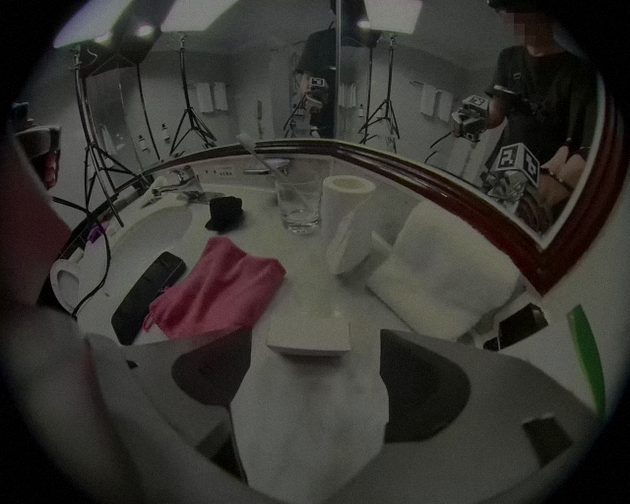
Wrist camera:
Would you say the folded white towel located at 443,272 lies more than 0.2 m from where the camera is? No
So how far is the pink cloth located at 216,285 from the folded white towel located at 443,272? 0.254 m
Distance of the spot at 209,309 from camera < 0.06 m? No
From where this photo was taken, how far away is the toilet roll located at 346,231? 0.147 m
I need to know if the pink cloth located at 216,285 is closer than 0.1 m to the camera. No
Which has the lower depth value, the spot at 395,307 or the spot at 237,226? The spot at 395,307
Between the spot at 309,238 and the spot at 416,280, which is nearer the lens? The spot at 416,280
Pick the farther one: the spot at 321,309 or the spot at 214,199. The spot at 214,199
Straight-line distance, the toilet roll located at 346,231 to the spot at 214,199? 0.266 m
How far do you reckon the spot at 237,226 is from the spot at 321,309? 0.234 m
